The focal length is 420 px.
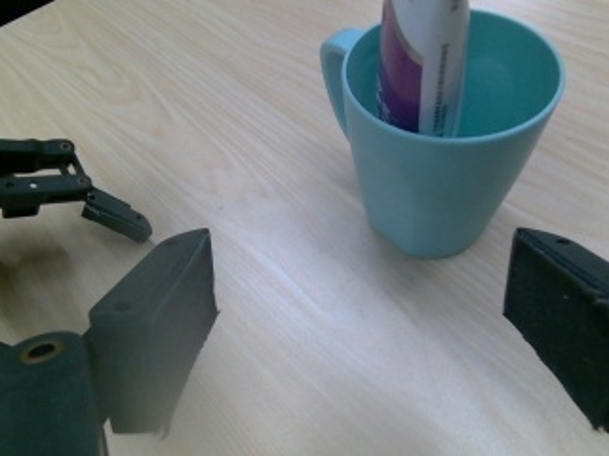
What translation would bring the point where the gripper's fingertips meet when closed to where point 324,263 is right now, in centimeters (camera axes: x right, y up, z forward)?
(-0.2, -1.4, 12.7)

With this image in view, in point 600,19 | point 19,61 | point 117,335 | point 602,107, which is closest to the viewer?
point 117,335

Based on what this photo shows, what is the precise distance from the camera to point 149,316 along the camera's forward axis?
0.067 meters

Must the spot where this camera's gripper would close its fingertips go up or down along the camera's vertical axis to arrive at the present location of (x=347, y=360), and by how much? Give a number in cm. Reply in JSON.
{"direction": "down", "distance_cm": 6.0}

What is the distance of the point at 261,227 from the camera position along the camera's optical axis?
26.0 centimetres

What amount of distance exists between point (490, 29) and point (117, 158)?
26.3 cm

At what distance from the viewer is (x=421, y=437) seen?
182mm

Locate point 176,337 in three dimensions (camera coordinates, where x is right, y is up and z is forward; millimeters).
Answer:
(-24, -20, 78)

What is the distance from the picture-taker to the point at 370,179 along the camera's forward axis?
19.4 centimetres

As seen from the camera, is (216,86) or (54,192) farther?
(216,86)

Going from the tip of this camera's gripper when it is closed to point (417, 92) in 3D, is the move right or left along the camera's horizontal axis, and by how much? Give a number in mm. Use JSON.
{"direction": "right", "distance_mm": 24}

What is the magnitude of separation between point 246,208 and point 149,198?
0.071 metres

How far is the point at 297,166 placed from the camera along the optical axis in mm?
283

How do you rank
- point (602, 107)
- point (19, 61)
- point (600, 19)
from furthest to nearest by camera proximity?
point (19, 61) > point (600, 19) > point (602, 107)

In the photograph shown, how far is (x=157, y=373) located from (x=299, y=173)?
8.59 inches

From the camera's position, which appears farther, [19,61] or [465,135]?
[19,61]

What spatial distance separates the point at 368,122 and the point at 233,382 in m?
0.142

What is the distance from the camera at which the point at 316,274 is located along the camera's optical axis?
0.771 feet

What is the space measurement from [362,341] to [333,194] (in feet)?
0.318

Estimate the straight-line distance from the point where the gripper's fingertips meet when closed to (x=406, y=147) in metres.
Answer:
0.059

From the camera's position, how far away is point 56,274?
0.264 meters

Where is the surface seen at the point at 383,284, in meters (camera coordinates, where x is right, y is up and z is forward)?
(0.043, -0.031, 0.225)

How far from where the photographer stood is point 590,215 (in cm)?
22.9

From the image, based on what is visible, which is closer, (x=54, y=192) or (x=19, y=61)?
(x=54, y=192)

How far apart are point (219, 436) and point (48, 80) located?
1.182ft

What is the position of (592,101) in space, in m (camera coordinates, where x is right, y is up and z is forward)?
(0.200, 0.088, 0.277)

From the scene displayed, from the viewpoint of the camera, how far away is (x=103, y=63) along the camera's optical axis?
1.283ft
